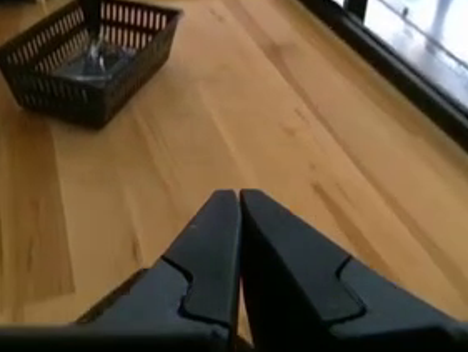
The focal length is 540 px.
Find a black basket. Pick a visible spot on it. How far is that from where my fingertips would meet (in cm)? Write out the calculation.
Where the fingertips would meet: pixel (246, 207), depth ≈ 10.9 cm
Black basket: pixel (129, 24), depth ≈ 54.2 cm
Ahead = object depth − fingertip depth = 54.2 − 10.9 = 43.3 cm
Right of the fingertips ≈ -7.6 cm
Down from the fingertips ≈ -11.0 cm
Straight-line distance = √(ahead² + right² + down²) = √(43.3² + (-7.6)² + (-11.0)²) = 45.3 cm
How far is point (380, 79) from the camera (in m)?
0.525
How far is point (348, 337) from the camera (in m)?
0.054
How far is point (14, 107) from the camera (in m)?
0.473
